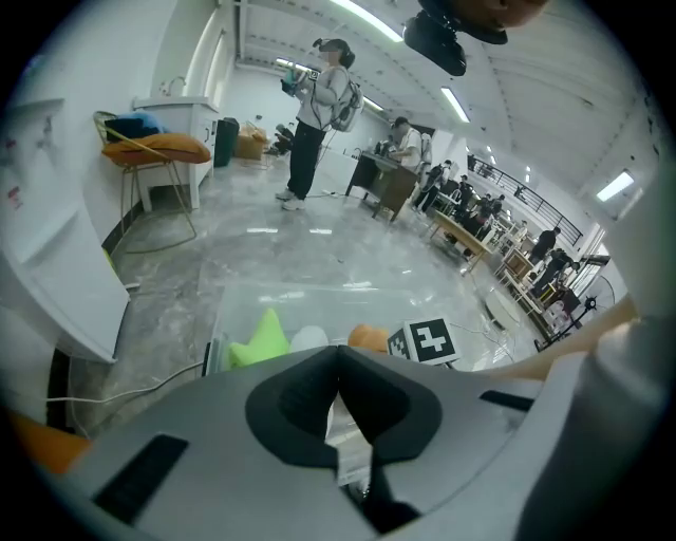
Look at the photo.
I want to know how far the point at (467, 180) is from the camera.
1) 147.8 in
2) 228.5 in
1)
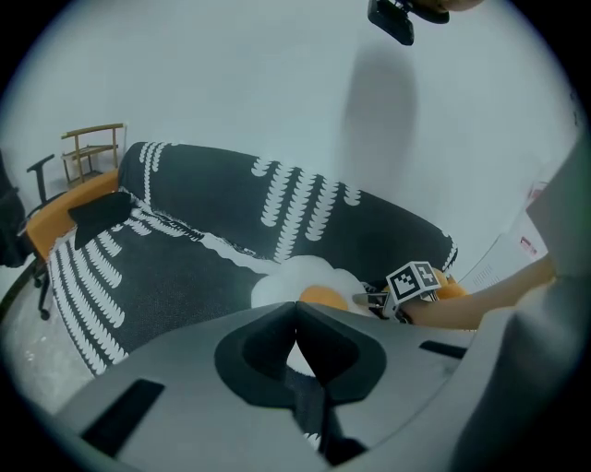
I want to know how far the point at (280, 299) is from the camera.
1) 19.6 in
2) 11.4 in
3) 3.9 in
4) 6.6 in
2)
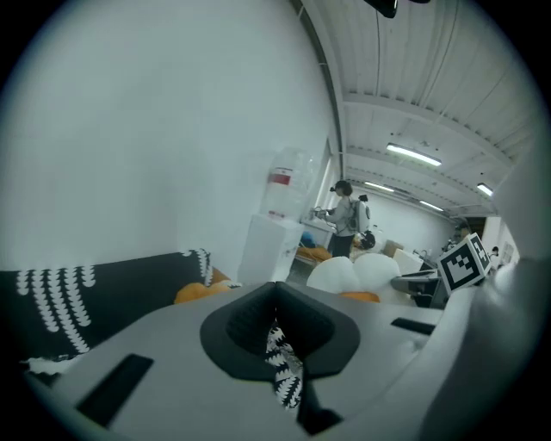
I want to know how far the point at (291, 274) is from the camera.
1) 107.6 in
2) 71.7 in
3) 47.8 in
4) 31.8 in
2)
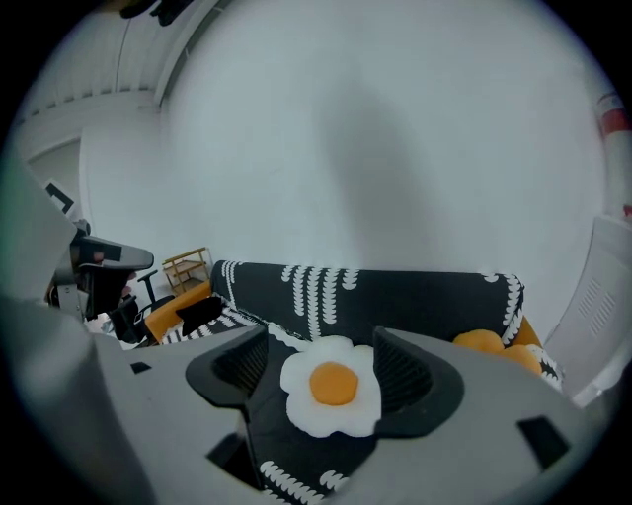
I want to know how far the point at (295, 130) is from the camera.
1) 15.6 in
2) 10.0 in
1)
